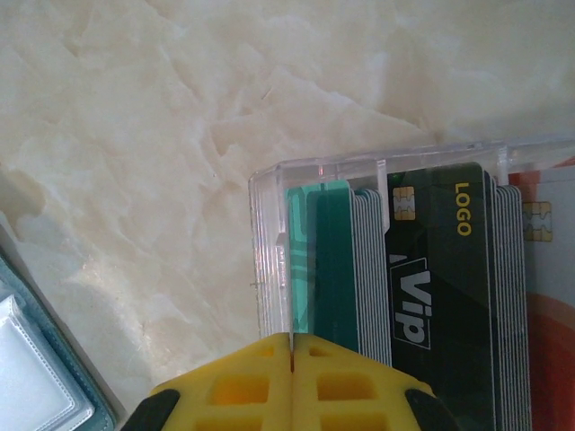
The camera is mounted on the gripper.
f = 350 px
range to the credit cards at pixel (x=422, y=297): 11 cm
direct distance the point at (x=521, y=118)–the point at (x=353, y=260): 11 cm
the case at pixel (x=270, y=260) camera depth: 16 cm
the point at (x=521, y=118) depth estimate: 15 cm
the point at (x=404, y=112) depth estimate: 16 cm
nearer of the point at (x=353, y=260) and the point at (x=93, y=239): the point at (x=353, y=260)
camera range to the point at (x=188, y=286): 17 cm
